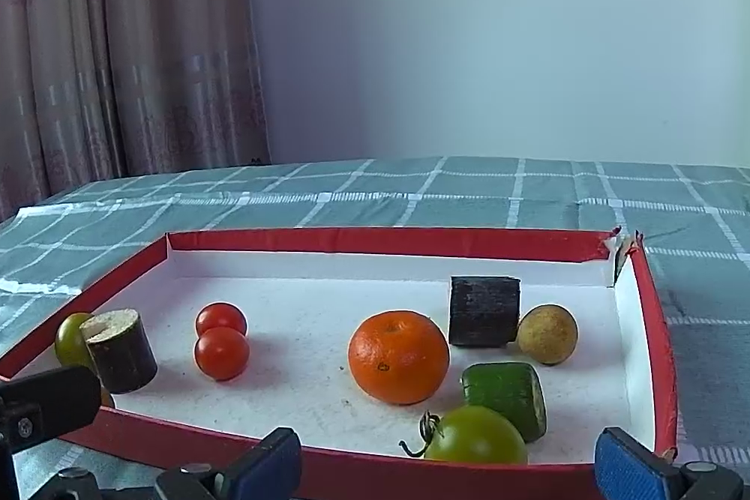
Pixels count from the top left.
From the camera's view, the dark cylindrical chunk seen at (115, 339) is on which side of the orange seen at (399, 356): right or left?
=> Left
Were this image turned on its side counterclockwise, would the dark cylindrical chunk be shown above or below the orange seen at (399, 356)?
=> Below
